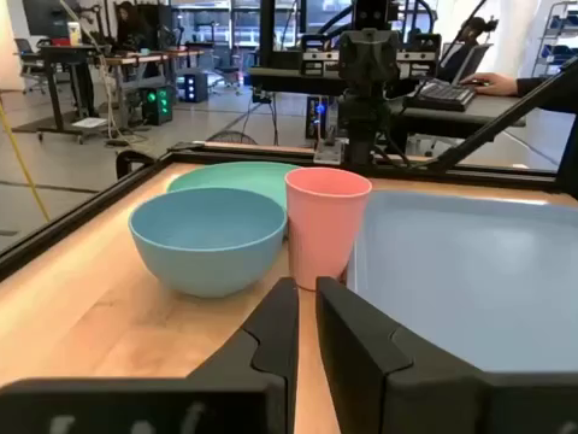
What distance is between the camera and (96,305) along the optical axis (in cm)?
35.9

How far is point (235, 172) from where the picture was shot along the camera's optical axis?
2.211ft

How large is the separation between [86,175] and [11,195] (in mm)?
587

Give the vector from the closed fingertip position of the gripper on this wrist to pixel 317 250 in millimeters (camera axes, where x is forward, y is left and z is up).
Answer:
(266, -23, -11)

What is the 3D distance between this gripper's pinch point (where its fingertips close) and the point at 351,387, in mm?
38

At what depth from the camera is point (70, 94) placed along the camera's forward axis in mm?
4858

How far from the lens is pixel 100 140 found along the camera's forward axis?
169.64 inches

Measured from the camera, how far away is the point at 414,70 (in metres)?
0.531

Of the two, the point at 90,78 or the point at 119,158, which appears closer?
the point at 119,158

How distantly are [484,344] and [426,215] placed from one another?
275mm

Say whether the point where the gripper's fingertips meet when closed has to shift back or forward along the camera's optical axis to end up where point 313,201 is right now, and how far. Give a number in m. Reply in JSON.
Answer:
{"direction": "forward", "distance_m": 0.239}

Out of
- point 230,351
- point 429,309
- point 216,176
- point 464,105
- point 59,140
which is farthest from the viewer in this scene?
point 59,140

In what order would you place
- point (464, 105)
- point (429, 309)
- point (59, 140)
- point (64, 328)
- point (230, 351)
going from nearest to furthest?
point (230, 351)
point (64, 328)
point (429, 309)
point (464, 105)
point (59, 140)

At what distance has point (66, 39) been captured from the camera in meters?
3.821

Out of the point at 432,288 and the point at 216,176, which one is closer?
the point at 432,288

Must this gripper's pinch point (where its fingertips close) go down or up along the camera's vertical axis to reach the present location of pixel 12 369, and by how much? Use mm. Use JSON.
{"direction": "down", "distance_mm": 97}

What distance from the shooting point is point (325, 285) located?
100 mm

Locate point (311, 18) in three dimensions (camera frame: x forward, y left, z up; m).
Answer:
(1.193, -0.066, 0.602)

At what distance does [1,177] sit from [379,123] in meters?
3.613

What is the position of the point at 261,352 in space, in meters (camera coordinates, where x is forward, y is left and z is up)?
(0.065, 0.005, -0.023)

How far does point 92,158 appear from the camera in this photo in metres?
3.710

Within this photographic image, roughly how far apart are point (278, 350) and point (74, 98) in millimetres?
5441

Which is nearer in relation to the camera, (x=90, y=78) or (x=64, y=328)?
(x=64, y=328)

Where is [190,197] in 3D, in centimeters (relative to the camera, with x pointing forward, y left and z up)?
(42.7, 10.9, 2.2)

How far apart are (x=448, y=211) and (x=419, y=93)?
2.254 ft

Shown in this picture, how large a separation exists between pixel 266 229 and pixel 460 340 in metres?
0.208

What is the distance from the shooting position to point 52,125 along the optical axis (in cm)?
439.5
